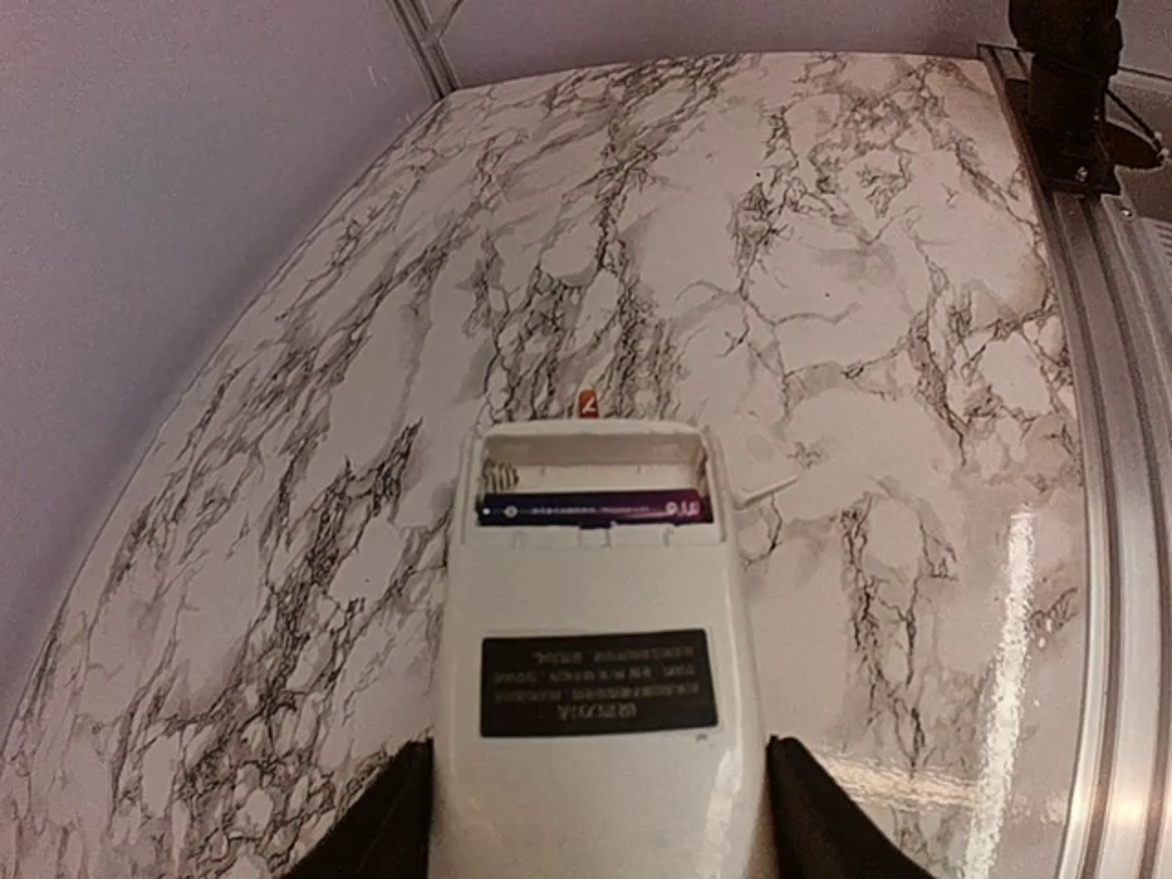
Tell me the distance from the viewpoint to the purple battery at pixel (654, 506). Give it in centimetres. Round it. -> I'd say 12 cm.
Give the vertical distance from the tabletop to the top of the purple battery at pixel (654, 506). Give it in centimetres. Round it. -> It reaches 17 cm.
